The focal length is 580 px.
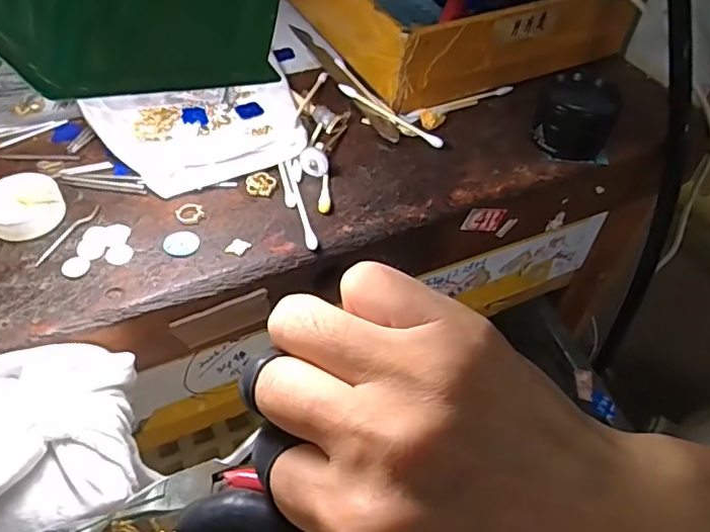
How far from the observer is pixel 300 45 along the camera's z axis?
376mm

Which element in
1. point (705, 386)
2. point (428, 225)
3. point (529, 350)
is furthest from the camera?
point (705, 386)

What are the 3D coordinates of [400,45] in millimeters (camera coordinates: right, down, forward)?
(23, -112, 293)

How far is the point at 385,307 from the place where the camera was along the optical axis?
0.174 meters

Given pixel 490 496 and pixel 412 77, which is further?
pixel 412 77

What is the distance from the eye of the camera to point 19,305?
0.236 meters

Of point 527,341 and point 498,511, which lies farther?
point 527,341

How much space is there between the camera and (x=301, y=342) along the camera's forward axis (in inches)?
6.79

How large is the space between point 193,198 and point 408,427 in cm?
17.6

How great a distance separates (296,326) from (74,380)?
0.106 meters

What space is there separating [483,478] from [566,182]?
0.201 meters

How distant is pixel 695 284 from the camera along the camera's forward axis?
0.697 metres

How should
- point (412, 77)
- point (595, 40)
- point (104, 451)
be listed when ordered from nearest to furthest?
point (104, 451), point (412, 77), point (595, 40)

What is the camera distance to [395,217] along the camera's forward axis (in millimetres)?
277

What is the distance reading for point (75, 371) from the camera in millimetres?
225

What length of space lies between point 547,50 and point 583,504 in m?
0.267

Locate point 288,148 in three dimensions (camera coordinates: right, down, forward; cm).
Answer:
(-3.4, -6.0, 29.6)

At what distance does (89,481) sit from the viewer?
21.0 cm

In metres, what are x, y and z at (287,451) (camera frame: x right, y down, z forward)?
(-0.020, 0.055, 0.172)

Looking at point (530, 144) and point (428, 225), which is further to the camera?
point (530, 144)

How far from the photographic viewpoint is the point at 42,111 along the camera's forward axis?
1.036ft

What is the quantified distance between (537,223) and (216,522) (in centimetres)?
22.9

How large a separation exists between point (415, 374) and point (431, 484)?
0.093ft
